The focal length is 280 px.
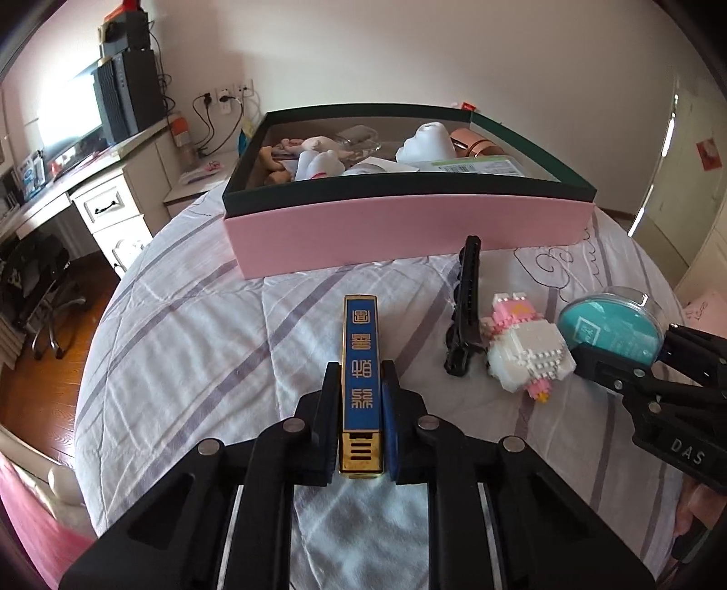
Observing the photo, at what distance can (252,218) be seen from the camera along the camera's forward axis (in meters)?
0.138

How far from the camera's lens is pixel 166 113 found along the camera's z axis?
81.8cm

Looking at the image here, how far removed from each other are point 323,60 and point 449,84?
2.010 ft

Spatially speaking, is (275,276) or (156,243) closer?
(275,276)

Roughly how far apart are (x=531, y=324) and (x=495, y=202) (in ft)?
0.276

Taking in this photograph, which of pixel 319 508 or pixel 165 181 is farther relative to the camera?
pixel 165 181

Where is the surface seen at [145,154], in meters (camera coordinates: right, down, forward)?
(-0.763, -0.520, 0.694)

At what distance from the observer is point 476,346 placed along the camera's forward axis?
0.374ft

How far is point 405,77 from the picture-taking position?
0.982 m

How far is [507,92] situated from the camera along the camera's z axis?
103.6 cm

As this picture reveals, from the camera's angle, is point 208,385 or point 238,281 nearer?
point 208,385

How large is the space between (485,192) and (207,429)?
0.197 metres

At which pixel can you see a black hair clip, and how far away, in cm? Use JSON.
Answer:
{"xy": [465, 308], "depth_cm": 13.1}

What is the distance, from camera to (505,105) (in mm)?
1097

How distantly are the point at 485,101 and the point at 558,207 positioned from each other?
143.6 centimetres

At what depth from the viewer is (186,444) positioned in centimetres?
9.6

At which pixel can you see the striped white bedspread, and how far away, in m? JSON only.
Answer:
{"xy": [190, 336], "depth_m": 0.135}

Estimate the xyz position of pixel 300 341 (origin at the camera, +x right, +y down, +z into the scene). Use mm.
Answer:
(-28, 21, 136)

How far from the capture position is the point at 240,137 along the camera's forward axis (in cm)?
92.3
